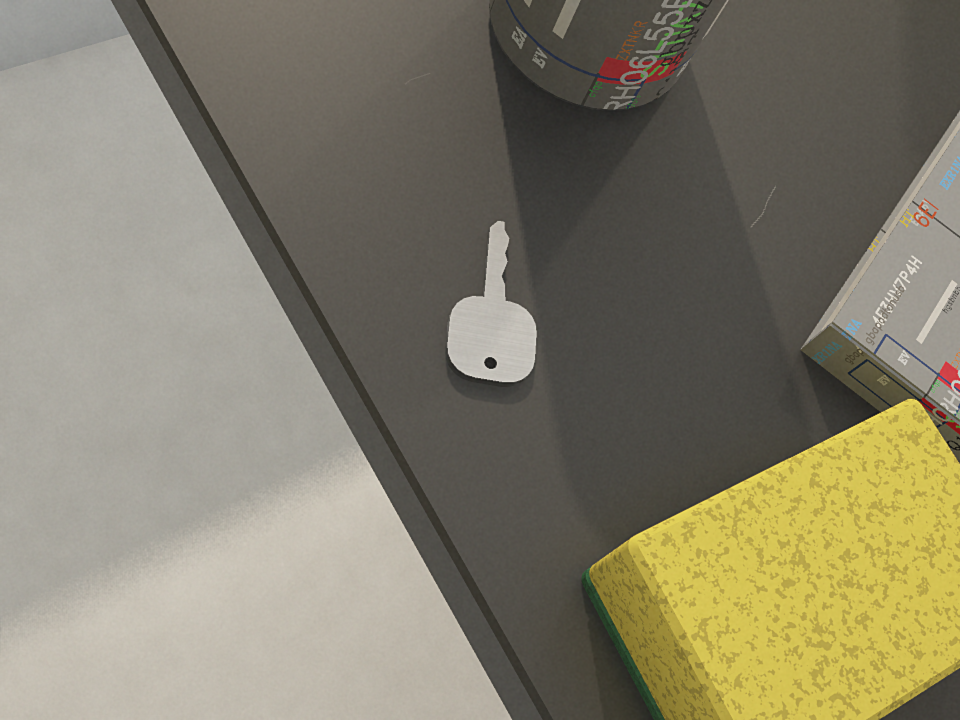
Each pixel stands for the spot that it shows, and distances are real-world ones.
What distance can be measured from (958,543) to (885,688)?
0.049 meters

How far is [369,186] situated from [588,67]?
81 mm

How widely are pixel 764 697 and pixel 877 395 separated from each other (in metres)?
0.126

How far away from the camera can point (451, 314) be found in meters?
0.339

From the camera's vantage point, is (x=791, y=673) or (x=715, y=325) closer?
(x=791, y=673)

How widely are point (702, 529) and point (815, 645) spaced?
0.132 feet

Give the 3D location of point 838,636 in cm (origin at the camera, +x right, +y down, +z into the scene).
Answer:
(9.2, 7.1, 28.6)

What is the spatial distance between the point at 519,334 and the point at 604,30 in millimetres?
99

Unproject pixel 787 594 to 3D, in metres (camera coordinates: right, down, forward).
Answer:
(0.079, 0.060, 0.288)

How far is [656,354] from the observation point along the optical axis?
35.5 centimetres

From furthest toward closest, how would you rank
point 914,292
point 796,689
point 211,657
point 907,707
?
1. point 211,657
2. point 914,292
3. point 907,707
4. point 796,689

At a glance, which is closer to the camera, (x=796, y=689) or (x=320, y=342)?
(x=796, y=689)

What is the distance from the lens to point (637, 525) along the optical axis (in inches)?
13.00

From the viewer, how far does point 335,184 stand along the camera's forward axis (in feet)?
1.154

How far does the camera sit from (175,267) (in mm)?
1000

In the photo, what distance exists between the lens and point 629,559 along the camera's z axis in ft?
0.937

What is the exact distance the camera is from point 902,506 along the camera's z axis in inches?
12.05

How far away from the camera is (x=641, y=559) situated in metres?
0.283

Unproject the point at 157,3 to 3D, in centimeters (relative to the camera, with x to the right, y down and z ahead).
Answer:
(-10.5, -11.6, 36.3)

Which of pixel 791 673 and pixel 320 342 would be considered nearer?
pixel 791 673

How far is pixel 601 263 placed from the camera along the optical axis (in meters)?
0.364

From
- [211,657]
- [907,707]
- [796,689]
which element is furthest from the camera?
[211,657]

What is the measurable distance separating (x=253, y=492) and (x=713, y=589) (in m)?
0.701
